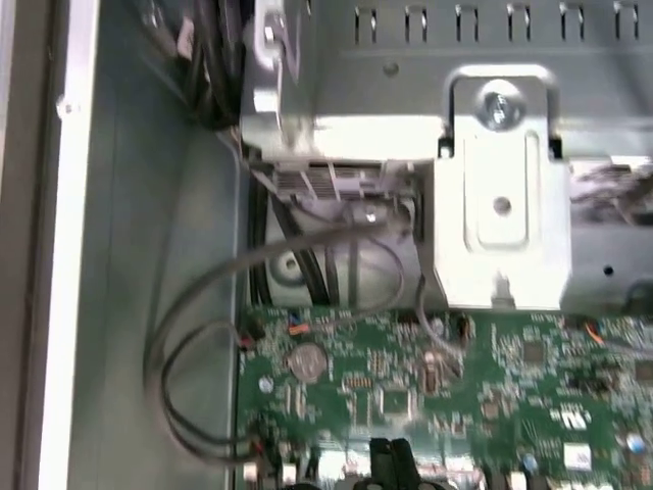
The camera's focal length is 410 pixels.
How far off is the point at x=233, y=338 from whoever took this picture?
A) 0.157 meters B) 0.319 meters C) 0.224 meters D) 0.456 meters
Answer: C
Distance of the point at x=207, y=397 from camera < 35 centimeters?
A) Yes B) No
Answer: A
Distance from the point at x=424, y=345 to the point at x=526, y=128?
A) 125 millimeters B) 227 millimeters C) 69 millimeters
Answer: A
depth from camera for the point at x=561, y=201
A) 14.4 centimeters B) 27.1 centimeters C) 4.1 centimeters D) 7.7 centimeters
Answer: A
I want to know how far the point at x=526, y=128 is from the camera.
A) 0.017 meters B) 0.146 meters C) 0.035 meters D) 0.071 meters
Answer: B
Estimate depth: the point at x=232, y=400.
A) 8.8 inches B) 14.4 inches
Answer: A
